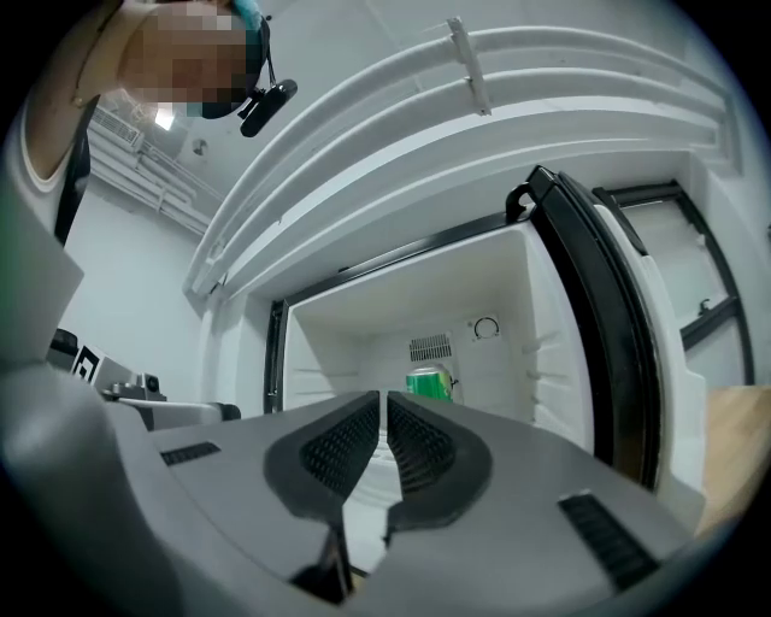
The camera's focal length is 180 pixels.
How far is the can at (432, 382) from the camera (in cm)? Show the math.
Real size: about 6.3 cm
Opposite edges: (406, 382), (451, 382)
Apparent size = 451 - 406 = 45 px
Distance from the camera = focal length * real size / apparent size = 180 * 6.3 / 45 = 25.2 cm
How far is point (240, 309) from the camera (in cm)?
142.7
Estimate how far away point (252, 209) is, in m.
0.927
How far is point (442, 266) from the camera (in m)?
0.212
